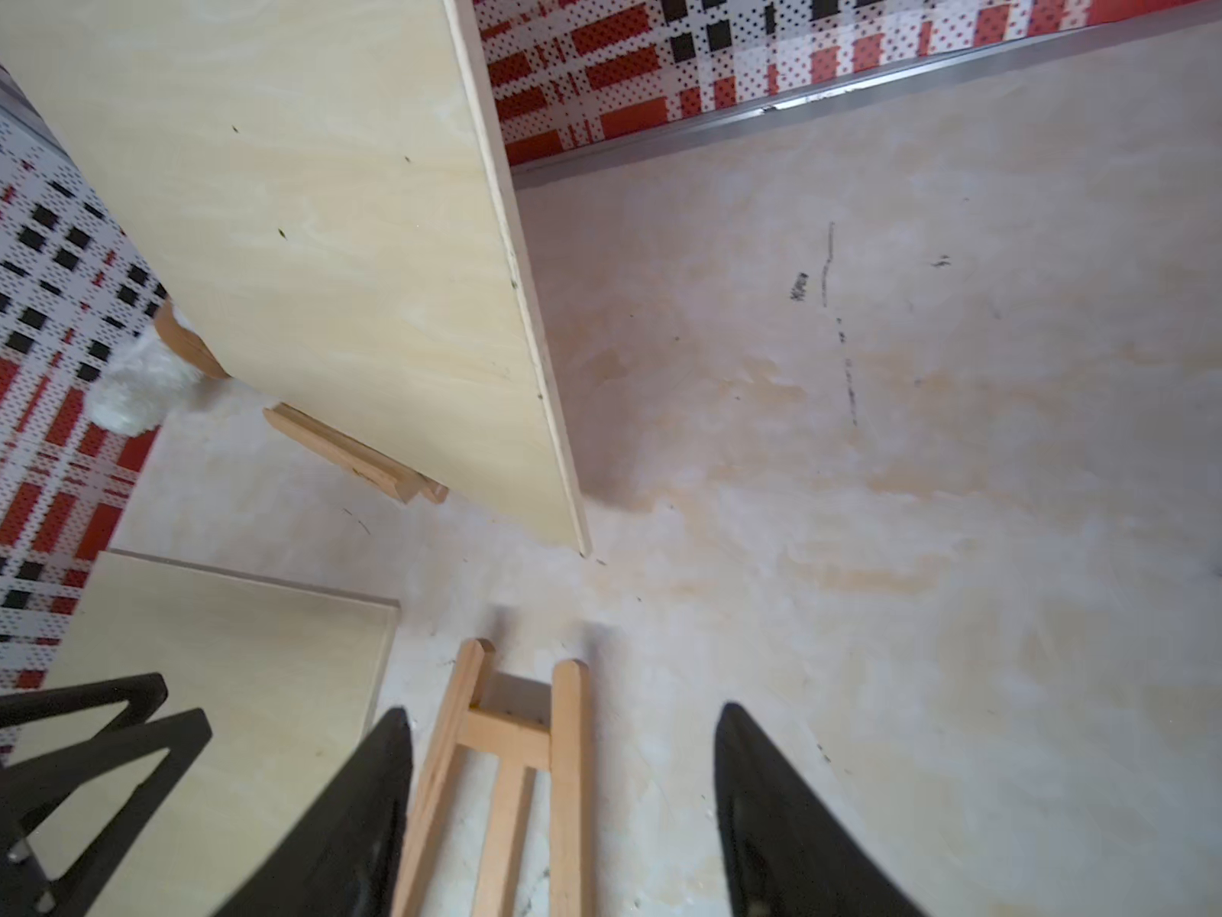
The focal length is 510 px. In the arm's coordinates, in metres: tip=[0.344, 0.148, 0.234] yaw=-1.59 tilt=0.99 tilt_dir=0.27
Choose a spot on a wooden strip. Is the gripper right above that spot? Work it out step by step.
Wooden strip: pixel (494, 733)
Where the gripper would land: (720, 737)
Gap right in the picture ≈ -0.124 m
Gap up in the picture ≈ 0.001 m
Picture right, in the arm's axes = (cos(yaw), sin(yaw)) = (cos(-1.59), sin(-1.59)) = (-0.019, -1.000)
Picture up, in the arm's axes = (-sin(yaw), cos(yaw)) = (1.000, -0.019)
Move = gap right × picture right + gap up × picture up = -0.124 × (-0.019, -1.000) + 0.001 × (1.000, -0.019) = (0.003, 0.124) m
Target = tip + move = (0.344, 0.148) + (0.003, 0.124) = (0.347, 0.272) m
Length of the move = √(0.003² + 0.124²) = 0.124 m
Lined up (within 0.02 m)? 0.124 ≥ 0.02, so no
